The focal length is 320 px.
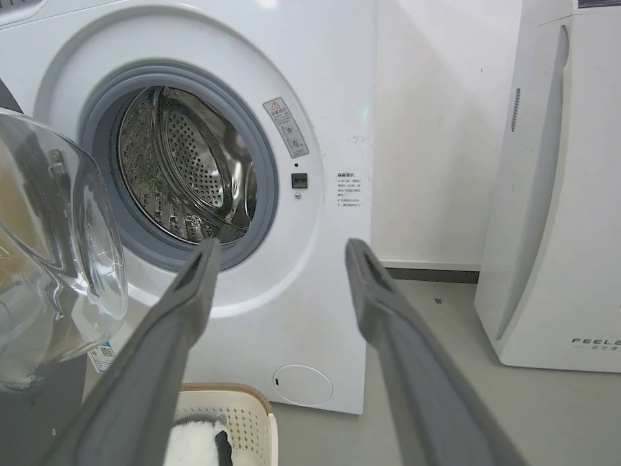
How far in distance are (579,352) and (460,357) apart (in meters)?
0.219

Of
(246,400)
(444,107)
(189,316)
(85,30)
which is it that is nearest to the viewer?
(189,316)

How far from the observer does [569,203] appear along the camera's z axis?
1.751ft

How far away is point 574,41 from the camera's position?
0.453m

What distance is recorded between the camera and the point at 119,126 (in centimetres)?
49.7

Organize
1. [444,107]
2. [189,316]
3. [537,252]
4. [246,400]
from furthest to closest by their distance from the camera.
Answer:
[444,107] → [537,252] → [246,400] → [189,316]

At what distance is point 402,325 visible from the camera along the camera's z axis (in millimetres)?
82

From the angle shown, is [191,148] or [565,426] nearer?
[565,426]

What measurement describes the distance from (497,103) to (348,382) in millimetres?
719

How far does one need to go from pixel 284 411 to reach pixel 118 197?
527 mm

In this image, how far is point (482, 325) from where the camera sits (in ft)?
2.693

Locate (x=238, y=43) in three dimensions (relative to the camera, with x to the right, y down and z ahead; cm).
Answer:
(-8.8, -23.3, 37.8)

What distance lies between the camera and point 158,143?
855 millimetres

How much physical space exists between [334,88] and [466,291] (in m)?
0.813

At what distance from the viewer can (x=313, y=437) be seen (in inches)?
23.40

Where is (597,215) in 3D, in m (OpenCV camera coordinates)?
(0.454, -0.028, 0.533)

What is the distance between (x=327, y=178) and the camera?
418 millimetres

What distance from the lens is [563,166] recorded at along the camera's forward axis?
0.517 meters

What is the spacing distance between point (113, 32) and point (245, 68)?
0.618 feet

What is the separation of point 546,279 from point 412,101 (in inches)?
19.48

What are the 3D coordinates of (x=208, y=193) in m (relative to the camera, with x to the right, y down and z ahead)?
(-0.291, -0.112, 0.884)

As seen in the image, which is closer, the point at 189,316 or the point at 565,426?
the point at 189,316

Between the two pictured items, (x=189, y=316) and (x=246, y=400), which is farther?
(x=246, y=400)
